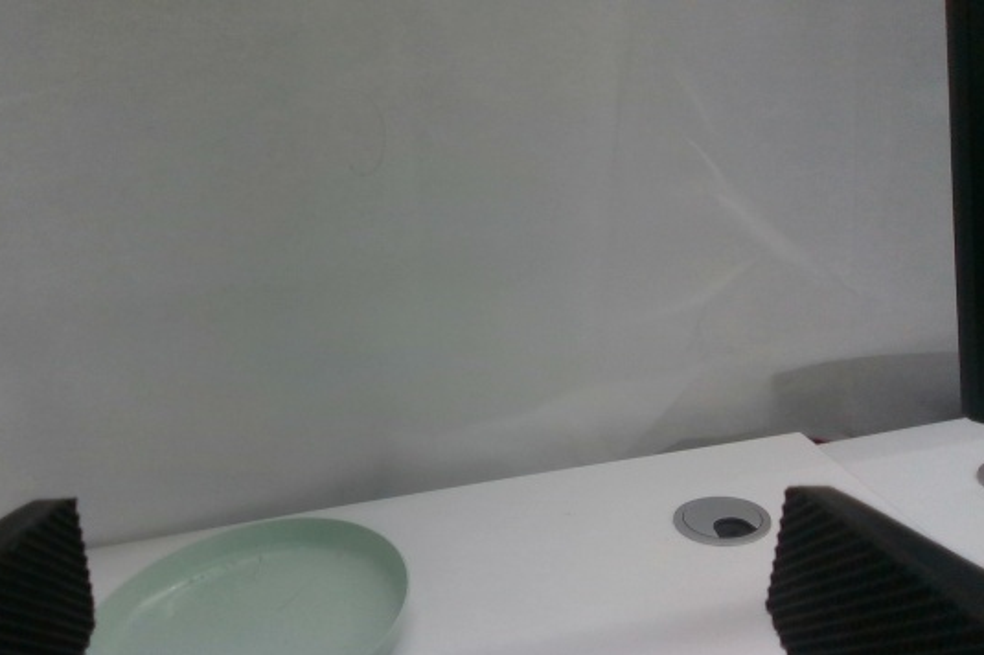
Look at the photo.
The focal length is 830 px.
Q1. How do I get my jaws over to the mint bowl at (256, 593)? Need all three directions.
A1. left by 3.7 in; down by 9.9 in; forward by 12.6 in

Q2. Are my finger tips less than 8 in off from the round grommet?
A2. no

